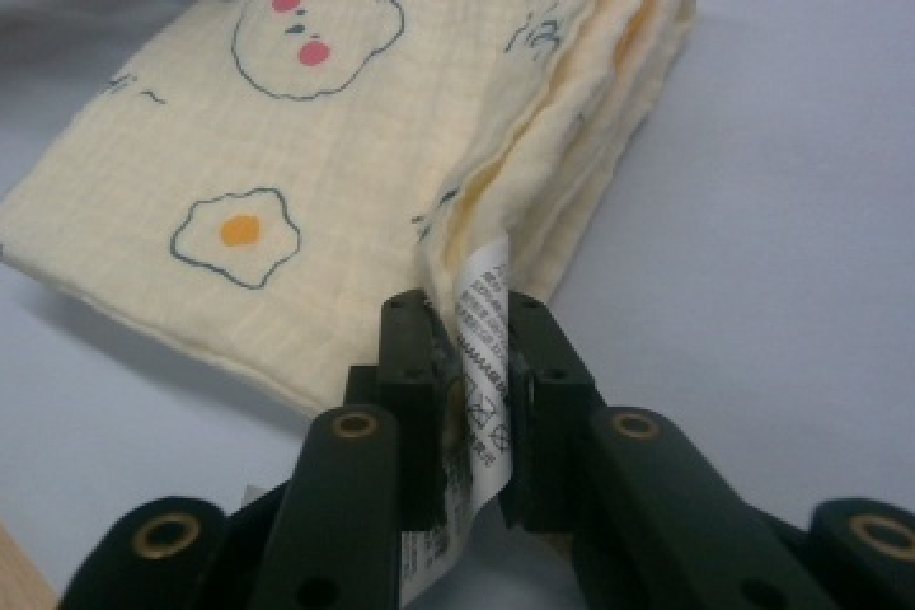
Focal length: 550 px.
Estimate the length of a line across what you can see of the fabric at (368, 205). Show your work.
Real size ≈ 14.4 cm
Opposite edges: (1, 205), (593, 205)
Size in the image = 593 - 1 = 592 px
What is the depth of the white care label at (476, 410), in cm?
8.7
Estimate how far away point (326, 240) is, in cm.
14.3
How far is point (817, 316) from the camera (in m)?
0.118
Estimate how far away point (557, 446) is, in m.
0.073
